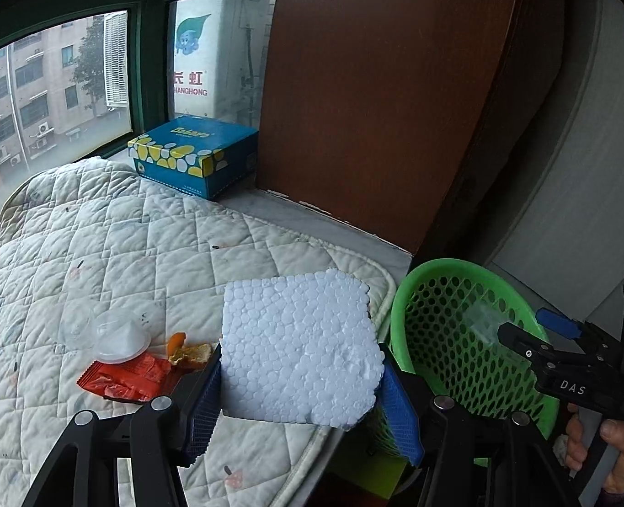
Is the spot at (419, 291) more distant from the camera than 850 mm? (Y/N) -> N
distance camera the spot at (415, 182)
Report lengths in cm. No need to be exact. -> The depth is 36 cm.
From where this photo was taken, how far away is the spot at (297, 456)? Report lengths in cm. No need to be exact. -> Looks like 20 cm.
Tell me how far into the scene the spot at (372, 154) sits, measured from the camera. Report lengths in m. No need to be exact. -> I'd estimate 0.37 m.
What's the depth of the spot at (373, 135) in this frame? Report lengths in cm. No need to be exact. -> Somewhere near 35 cm.
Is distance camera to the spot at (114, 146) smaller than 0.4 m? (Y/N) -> N
